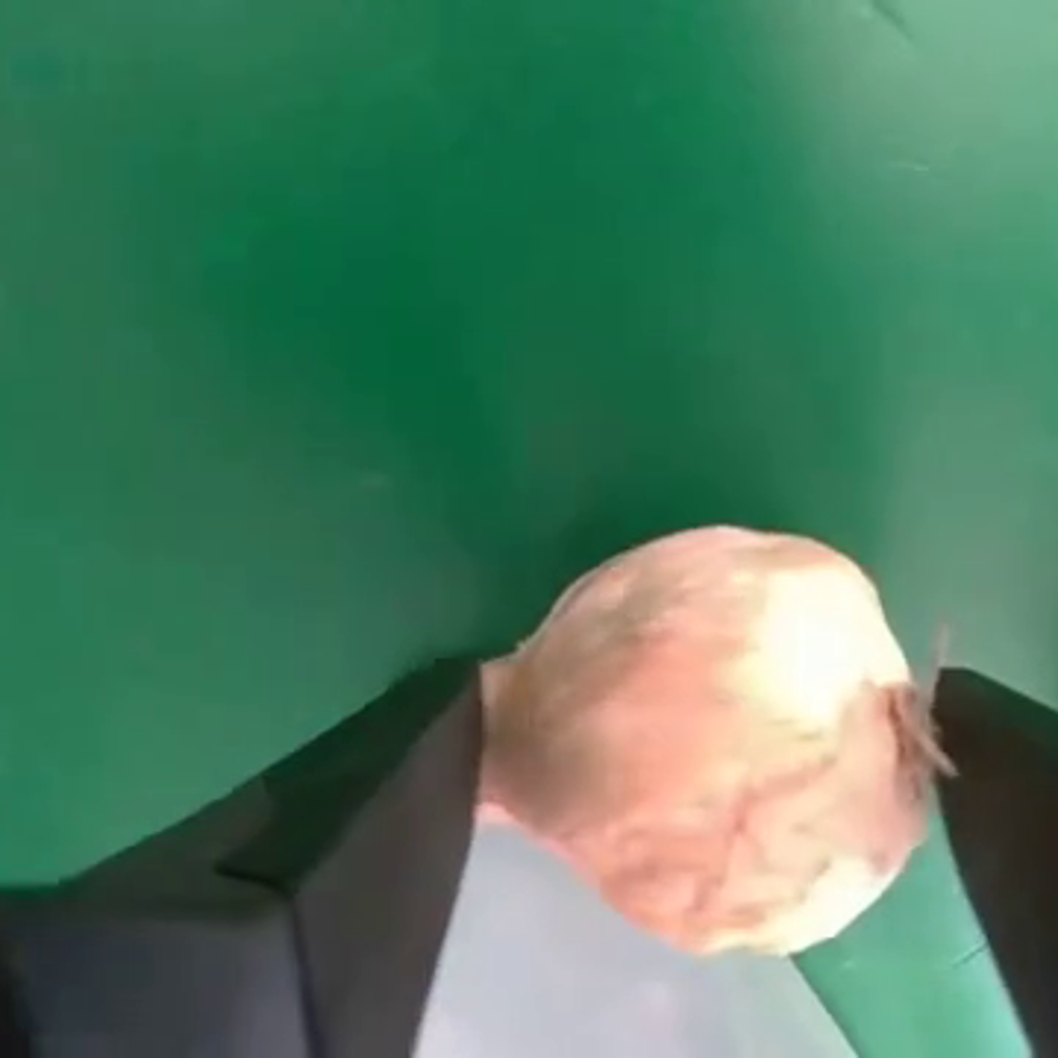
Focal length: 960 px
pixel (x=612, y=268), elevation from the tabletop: 0.0 inches
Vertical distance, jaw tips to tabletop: 0.7 inches
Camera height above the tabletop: 4.0 inches
